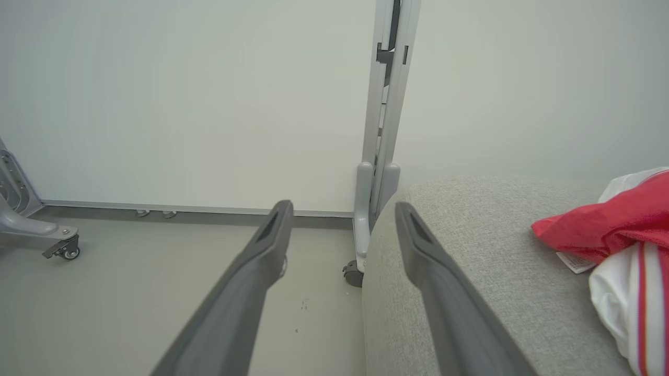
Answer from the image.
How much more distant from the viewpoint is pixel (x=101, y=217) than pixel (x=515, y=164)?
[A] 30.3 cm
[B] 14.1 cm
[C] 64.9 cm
B
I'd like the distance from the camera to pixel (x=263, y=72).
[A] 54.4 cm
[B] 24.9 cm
A
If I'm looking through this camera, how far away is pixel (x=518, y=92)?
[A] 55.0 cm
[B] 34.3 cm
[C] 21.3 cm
A
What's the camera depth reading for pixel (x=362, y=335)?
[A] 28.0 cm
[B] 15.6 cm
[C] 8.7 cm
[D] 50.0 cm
D
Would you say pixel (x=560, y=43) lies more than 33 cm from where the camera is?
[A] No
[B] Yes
B
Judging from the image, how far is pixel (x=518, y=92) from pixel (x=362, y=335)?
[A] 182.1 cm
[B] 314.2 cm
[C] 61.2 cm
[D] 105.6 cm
C
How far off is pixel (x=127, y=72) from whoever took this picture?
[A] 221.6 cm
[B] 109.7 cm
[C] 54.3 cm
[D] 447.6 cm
C
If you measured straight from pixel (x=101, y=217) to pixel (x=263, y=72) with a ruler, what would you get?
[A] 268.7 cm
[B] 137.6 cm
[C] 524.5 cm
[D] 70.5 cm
D
